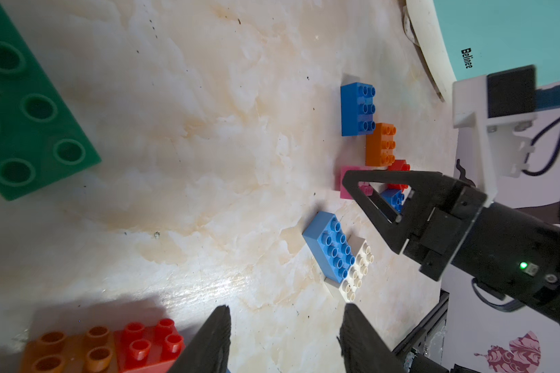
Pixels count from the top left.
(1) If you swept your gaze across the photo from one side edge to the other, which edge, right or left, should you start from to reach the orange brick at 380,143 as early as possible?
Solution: right
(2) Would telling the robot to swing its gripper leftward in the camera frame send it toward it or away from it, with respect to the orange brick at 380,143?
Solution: away from it
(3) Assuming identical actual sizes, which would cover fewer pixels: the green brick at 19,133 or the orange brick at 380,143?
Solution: the orange brick
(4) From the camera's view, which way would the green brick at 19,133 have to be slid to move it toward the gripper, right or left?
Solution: right
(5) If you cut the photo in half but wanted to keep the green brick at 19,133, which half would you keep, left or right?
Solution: left
